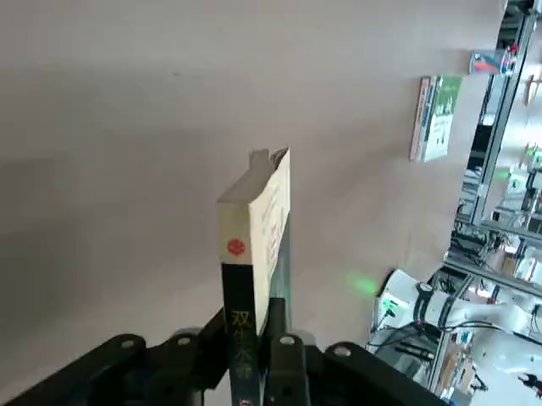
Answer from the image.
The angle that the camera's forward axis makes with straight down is 49 degrees.
